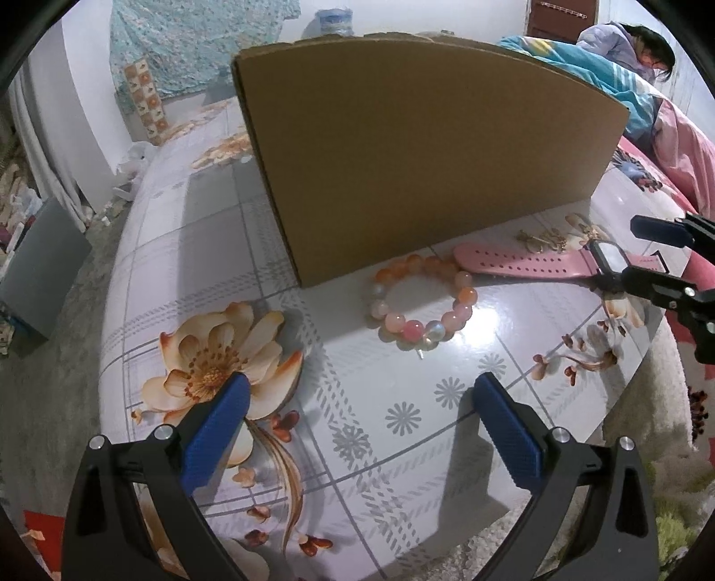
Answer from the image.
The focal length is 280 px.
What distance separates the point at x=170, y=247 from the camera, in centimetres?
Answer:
17
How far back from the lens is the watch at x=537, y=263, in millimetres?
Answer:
147
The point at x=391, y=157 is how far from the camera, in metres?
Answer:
0.10
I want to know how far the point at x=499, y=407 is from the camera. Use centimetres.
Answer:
8
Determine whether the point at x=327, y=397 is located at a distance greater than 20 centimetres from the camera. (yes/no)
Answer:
no
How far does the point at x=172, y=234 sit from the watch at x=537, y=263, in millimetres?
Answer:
263
